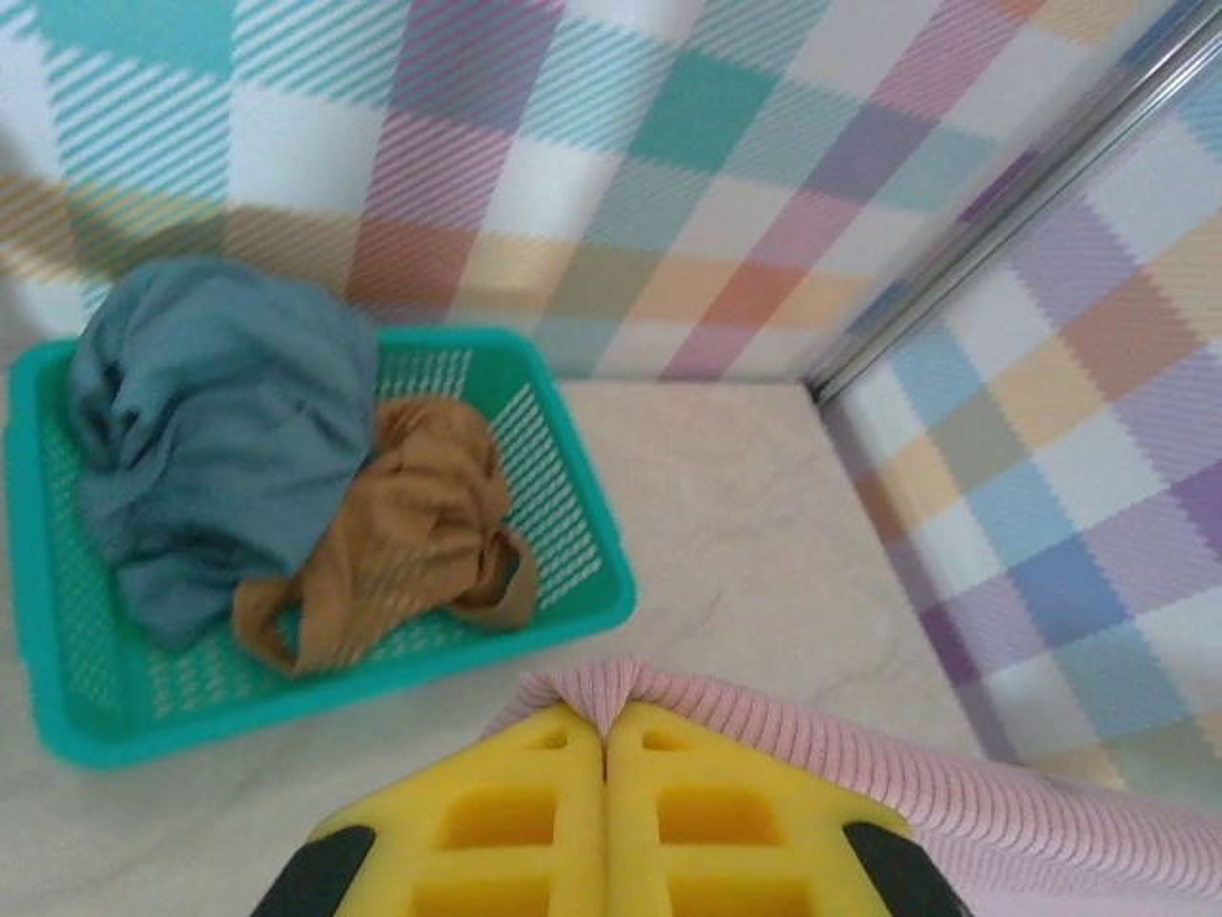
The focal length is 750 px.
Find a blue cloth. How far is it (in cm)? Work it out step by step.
Pixel: (222, 381)
Edge pixels: (222, 260), (222, 614)
Span in pixels = 614 - 260 = 354 px
Physical span ~ 22.7 cm
Distance from the camera = focal length * physical span / span in pixels = 750 * 22.7 / 354 = 48.1 cm
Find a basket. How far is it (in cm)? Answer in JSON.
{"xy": [121, 702], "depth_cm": 43.9}
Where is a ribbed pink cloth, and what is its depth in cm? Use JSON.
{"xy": [974, 816], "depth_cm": 11.9}
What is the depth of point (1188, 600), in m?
0.637
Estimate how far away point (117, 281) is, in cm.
51.7
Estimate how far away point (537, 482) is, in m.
0.604
